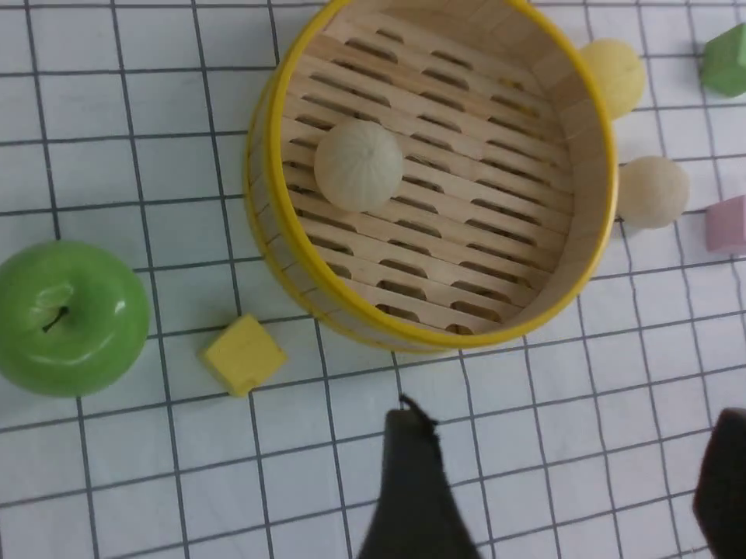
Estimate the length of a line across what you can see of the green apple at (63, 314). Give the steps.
Physical span: about 7.4 cm
Edges: (63, 241), (63, 396)
Span in the image = 396 - 241 = 155 px
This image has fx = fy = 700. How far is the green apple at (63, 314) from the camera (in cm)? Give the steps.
Depth = focal length * physical span / span in the image = 700 * 7.4 / 155 = 33.4 cm
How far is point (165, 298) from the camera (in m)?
0.412
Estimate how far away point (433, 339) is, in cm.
37.7
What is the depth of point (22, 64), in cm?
40.1
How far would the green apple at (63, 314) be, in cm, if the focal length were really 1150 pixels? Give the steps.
Depth = focal length * physical span / span in the image = 1150 * 7.4 / 155 = 54.9 cm
